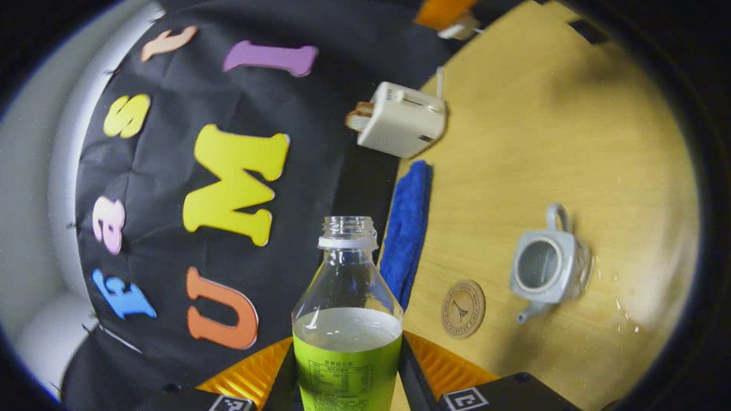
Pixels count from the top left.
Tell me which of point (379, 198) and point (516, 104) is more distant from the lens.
As for point (379, 198) and point (516, 104), the farther away is point (379, 198).

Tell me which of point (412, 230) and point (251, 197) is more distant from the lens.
As for point (412, 230) and point (251, 197), the farther away is point (251, 197).

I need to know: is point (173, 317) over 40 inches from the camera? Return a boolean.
False

